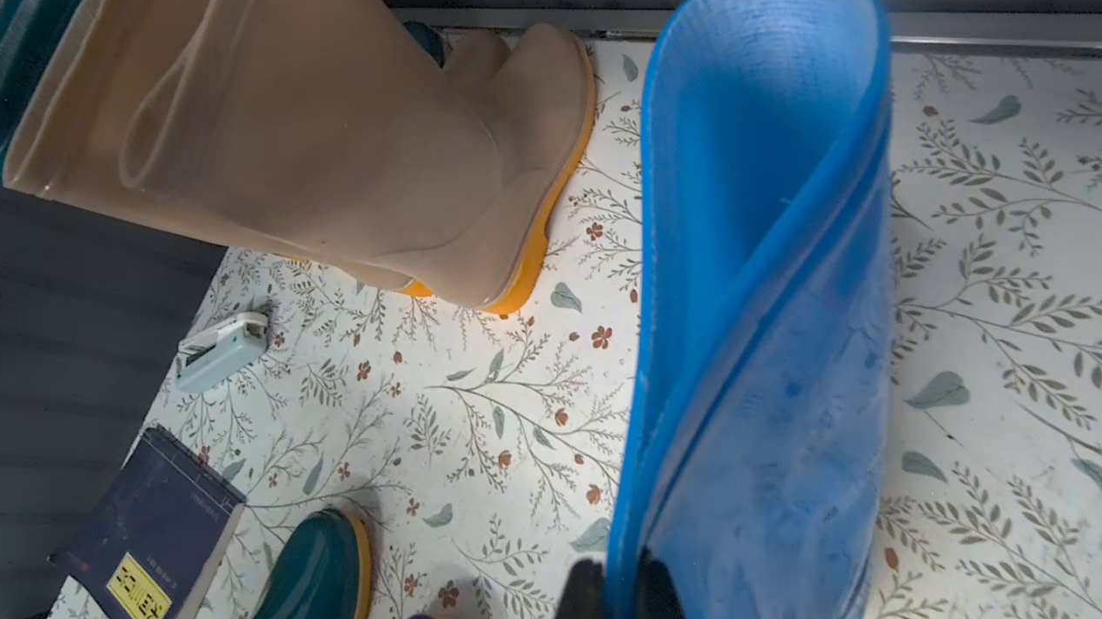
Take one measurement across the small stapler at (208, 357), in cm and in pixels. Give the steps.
True size ≈ 10.4 cm
Endpoints: (176, 376), (268, 324)
Size in the image = √((268 - 176)² + (376 - 324)²) = 106 px
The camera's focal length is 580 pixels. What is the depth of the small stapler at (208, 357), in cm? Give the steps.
Depth = focal length · true size / size in the image = 580 · 10.4 / 106 = 56.9 cm
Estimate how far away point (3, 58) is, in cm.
34.8
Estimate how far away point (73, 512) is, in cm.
64.8
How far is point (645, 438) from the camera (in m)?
0.09
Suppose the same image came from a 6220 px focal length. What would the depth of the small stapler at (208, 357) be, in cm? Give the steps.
Depth = focal length · true size / size in the image = 6220 · 10.4 / 106 = 610.3 cm
